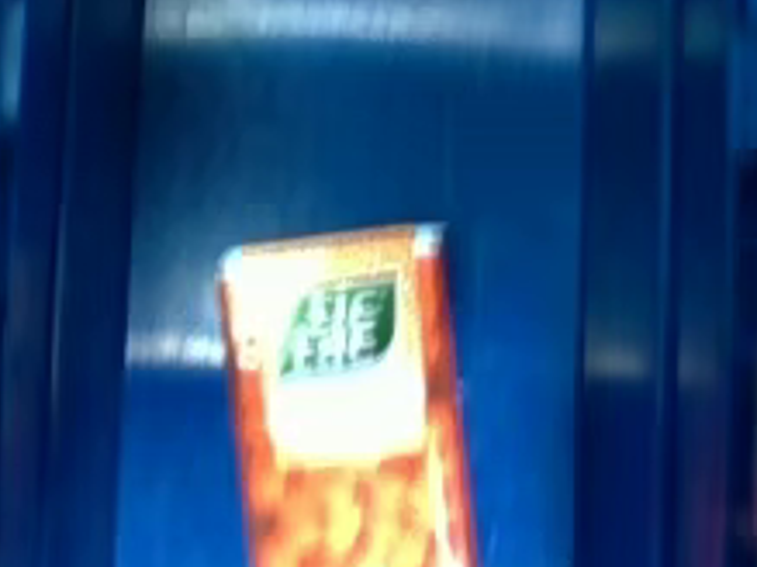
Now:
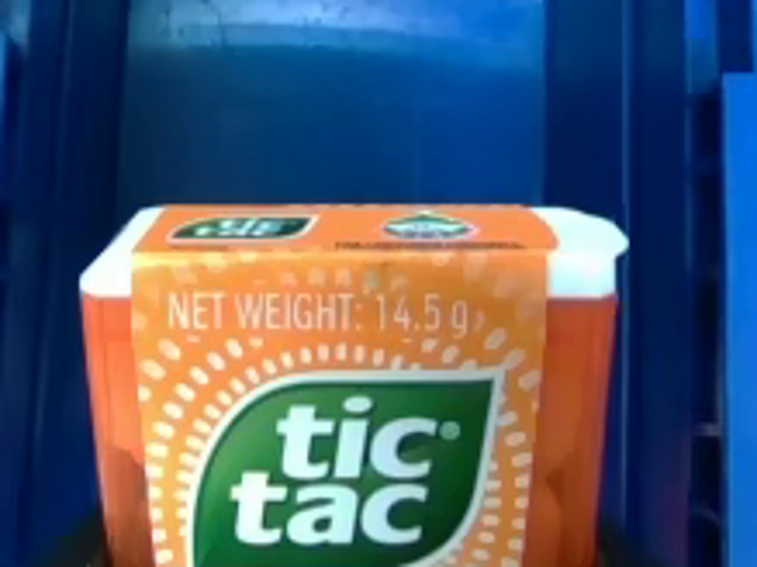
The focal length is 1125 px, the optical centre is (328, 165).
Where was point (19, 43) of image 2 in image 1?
[7, 113]
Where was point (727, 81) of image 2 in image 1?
out of view
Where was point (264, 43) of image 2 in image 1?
[285, 53]
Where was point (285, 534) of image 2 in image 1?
moved
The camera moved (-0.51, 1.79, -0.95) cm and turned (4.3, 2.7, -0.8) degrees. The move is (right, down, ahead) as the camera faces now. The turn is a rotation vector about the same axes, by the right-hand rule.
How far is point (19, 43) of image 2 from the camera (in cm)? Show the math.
Match in image 1: (7, 113)
Lens distortion: small
Corrected for the turn = (7, 113) rotated by (-4.3, -2.7, 0.8) degrees = (-51, 192)
Disparity in y = 192 - 43 = 149 px
Pixels from centre = 192 - 165 = 27 px
Depth = (focal length * move down - pixels from centre * move ahead) / disparity = (1125 * 1.79 - 27 * (-0.95)) / 149 = (2013.75 - (-25.65)) / 149 = 2039.4 / 149 = 13.7 cm
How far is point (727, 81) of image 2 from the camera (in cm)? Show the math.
Match in image 1: out of view, so can't triangulate
Estimated depth ≈ 13.1 cm
